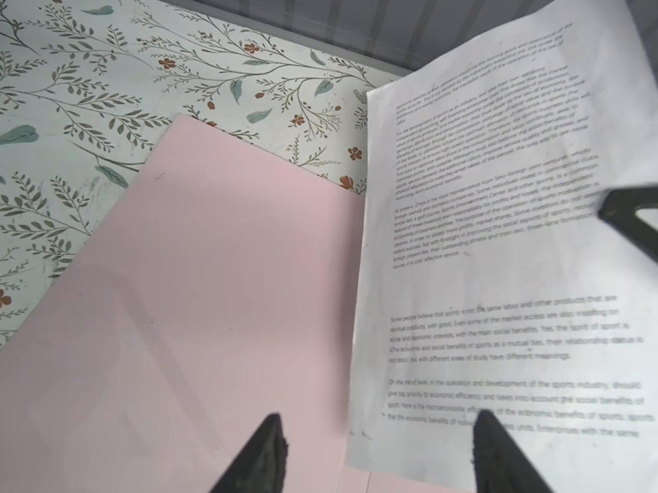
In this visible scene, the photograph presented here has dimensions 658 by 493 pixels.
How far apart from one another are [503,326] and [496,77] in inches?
6.56

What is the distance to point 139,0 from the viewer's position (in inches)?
16.78

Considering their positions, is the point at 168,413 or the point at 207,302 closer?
the point at 168,413

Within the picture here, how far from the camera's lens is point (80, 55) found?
1.240ft

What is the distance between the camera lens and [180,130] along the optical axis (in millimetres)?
364

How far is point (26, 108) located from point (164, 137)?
10.7 centimetres

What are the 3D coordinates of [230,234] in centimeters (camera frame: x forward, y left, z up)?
(32.7, 8.2, 1.0)

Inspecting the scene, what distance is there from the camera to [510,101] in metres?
0.23

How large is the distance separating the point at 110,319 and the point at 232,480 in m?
0.25

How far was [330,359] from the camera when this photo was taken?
0.968 feet

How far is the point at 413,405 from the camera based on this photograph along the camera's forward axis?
8.50 inches

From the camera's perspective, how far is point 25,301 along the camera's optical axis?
0.921 ft

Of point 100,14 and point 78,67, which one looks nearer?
point 78,67

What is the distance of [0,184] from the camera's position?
0.31m

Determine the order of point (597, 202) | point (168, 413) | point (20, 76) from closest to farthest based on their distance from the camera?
point (597, 202), point (168, 413), point (20, 76)

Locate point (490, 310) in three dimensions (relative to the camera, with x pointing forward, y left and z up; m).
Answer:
(0.201, -0.095, -0.035)

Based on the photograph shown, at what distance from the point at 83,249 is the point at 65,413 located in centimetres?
10.8

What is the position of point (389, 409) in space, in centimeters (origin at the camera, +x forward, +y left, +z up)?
(22.6, -4.0, -9.4)

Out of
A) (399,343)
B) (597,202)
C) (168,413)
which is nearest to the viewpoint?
(597,202)

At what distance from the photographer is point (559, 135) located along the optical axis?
202 mm

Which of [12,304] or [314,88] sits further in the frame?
[314,88]

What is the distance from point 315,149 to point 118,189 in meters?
0.18

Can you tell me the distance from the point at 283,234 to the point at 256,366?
0.11m
